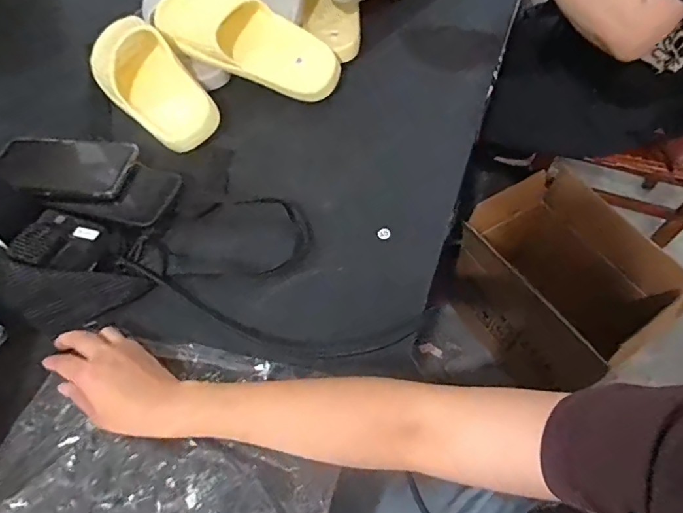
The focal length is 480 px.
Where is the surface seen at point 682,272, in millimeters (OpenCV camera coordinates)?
(691, 33, 925)

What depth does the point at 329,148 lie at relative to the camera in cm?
62.6

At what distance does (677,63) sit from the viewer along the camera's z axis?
80.5 cm

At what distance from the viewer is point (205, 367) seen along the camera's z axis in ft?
1.539

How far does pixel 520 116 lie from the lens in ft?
3.913

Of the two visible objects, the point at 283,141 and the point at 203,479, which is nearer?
the point at 203,479

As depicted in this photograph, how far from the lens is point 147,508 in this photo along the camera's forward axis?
41.1cm

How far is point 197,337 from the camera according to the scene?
0.486m

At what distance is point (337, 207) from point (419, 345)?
807mm

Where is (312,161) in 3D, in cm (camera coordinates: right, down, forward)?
(-3.5, -11.9, 61.5)

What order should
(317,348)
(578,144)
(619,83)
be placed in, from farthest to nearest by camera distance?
(578,144) → (619,83) → (317,348)

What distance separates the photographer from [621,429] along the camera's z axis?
0.272m

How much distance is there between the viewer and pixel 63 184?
1.915 feet

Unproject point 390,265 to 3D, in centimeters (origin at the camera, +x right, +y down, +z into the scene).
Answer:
(5.3, 1.0, 51.1)

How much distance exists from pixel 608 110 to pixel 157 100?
89.6cm

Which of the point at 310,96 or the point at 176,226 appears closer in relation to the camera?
the point at 176,226

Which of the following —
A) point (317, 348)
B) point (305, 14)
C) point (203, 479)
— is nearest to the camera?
point (203, 479)

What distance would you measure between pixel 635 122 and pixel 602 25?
0.375 meters

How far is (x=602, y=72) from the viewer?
0.958m

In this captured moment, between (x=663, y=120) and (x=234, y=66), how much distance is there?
0.858 meters

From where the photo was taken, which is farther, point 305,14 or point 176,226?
point 305,14

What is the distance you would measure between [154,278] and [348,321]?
0.210 m

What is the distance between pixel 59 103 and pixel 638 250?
109.3 centimetres
